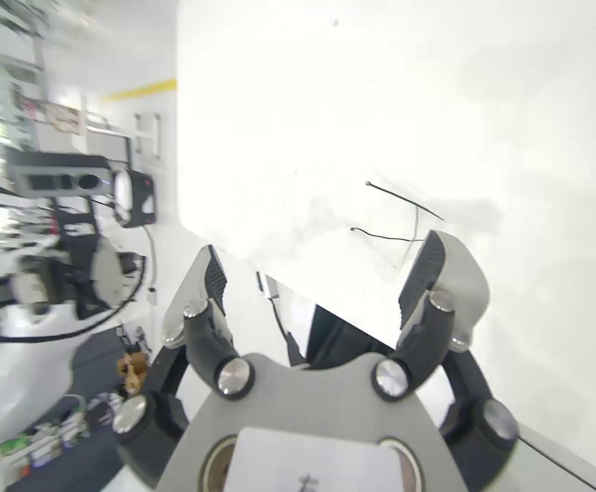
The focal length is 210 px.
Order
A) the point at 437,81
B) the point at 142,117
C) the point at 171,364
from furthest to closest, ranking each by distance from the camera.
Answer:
1. the point at 142,117
2. the point at 437,81
3. the point at 171,364

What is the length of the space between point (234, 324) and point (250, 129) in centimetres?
193.7

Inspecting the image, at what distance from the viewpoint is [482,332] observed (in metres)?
0.219

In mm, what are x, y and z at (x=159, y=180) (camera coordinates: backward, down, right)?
(-2639, -813, -1672)

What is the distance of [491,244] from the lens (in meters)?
0.196

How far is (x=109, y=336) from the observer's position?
4.068m

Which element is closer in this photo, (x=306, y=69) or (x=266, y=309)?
(x=306, y=69)

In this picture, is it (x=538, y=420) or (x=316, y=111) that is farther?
(x=316, y=111)

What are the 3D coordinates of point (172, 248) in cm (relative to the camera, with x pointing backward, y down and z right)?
(-273.2, 1.1, -154.1)

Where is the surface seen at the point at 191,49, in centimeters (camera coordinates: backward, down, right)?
(-49.1, -47.7, -25.5)

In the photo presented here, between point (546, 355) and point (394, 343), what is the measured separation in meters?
0.148

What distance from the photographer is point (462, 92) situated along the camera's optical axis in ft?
0.603

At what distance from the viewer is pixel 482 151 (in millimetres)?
184

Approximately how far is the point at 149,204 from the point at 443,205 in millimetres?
3251

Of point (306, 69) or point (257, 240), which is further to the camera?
point (257, 240)

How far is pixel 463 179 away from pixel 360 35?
223 millimetres

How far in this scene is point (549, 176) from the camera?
0.158 meters

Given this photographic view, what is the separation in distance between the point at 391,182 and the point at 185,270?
2753mm

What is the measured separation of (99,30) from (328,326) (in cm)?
511.9

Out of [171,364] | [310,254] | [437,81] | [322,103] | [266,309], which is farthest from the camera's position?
[266,309]

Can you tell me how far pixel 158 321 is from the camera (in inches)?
136.96

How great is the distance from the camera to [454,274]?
7.6 centimetres

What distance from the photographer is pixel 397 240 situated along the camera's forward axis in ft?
0.850
